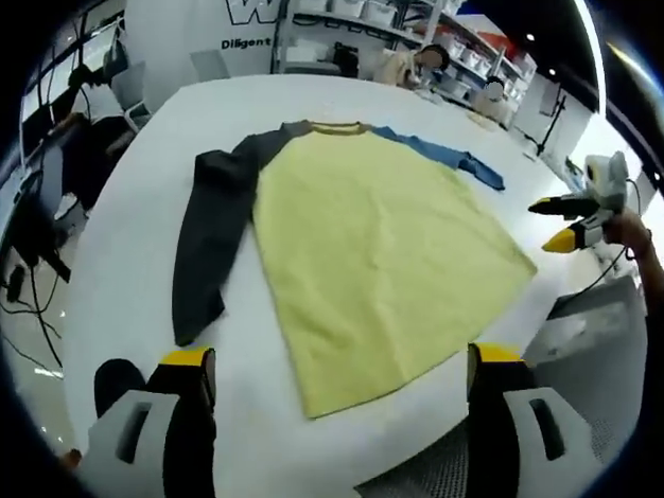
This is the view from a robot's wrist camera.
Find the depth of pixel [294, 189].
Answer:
roughly 257 mm
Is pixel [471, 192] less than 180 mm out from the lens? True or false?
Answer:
false
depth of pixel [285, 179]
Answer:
roughly 264 mm
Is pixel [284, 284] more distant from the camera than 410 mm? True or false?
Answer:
false
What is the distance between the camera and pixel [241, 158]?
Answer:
roughly 256 mm
